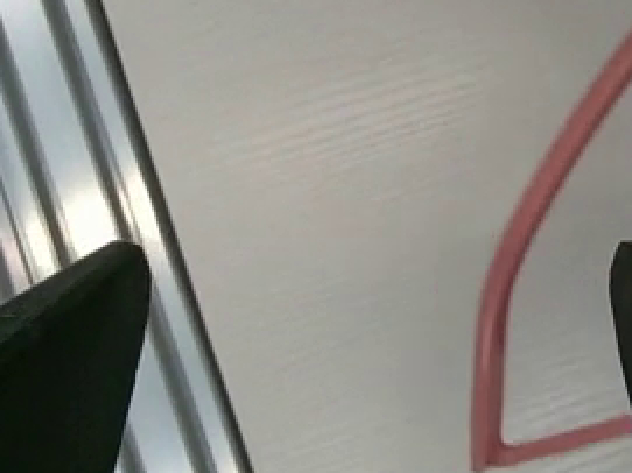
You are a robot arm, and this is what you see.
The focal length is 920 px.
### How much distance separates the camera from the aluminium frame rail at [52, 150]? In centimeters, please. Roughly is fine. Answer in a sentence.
From the lens, the aluminium frame rail at [52, 150] is about 40 cm away.

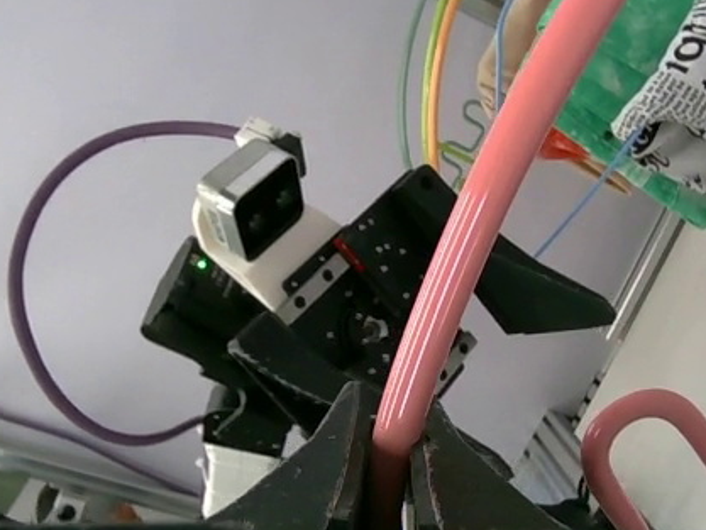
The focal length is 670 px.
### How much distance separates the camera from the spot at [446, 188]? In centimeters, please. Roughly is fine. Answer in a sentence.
From the lens, the spot at [446, 188] is about 33 cm away.

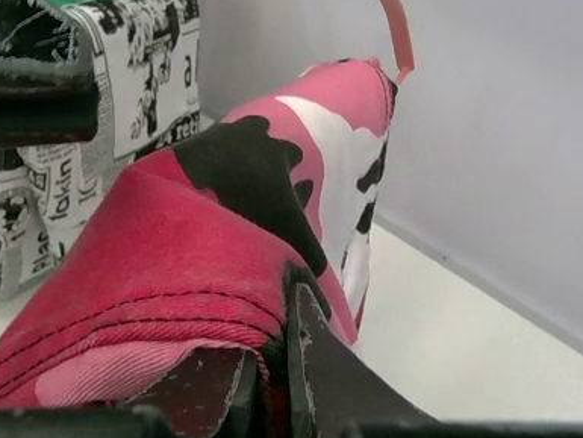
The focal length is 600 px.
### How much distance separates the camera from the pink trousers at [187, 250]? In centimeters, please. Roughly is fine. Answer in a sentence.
From the lens, the pink trousers at [187, 250] is about 13 cm away.

